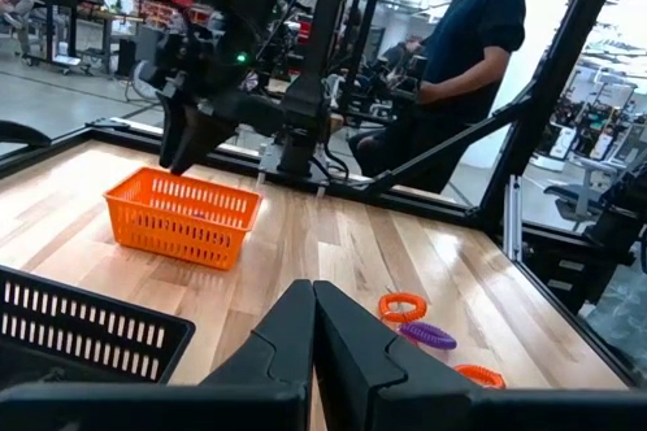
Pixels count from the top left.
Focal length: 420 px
If the wrist turned the camera toward the orange basket seen at 182,218, would it be turning right or left?
Answer:
left
Would the purple spring keychain seen at 437,338 get closer to the centre if the camera's view shifted left?
Answer:
no
